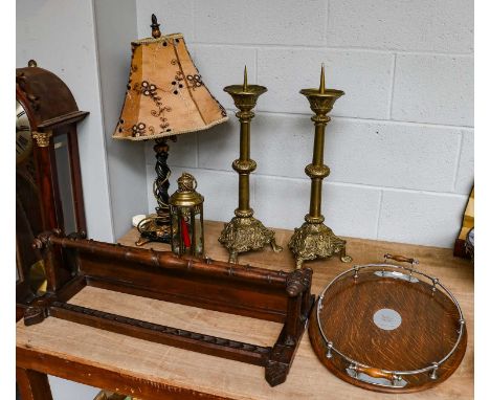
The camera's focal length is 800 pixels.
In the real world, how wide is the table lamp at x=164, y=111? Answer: approx. 0.31 meters
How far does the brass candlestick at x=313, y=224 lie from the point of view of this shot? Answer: approx. 2.44 meters
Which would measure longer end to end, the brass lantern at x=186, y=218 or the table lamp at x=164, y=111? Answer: the table lamp
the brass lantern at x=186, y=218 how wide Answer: approx. 0.09 meters
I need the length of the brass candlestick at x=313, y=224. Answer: approx. 0.58 meters
